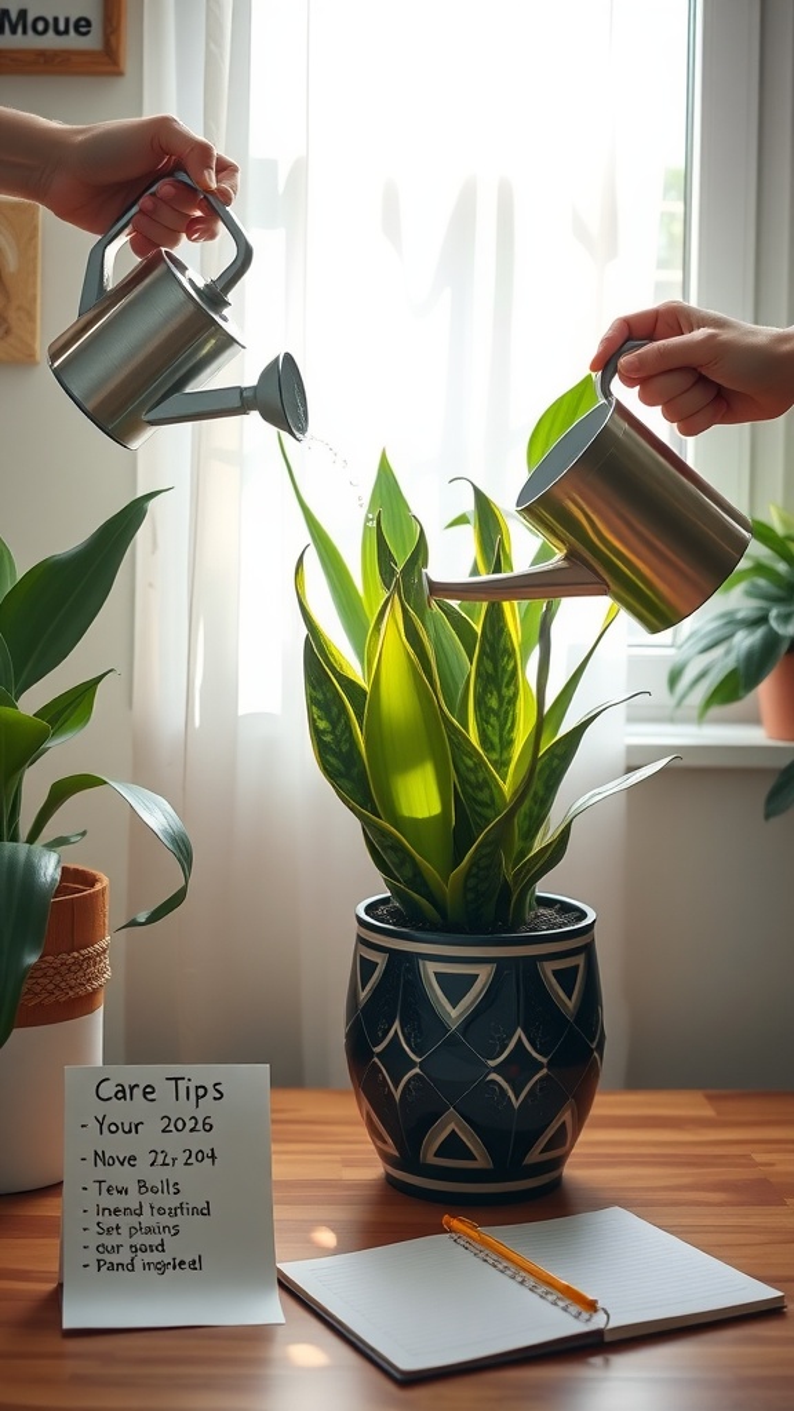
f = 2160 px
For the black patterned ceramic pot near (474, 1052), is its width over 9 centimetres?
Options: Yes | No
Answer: Yes
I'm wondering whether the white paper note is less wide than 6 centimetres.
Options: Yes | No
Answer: No
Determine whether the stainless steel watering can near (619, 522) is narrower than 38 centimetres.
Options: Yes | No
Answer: Yes
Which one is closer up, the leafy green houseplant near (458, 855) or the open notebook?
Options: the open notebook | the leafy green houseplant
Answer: the open notebook
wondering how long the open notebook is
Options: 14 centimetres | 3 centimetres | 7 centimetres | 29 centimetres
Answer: 29 centimetres
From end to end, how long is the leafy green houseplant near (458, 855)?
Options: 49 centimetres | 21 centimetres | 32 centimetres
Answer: 49 centimetres
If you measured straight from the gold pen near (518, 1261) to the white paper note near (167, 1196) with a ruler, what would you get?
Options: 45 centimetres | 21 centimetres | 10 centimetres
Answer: 21 centimetres
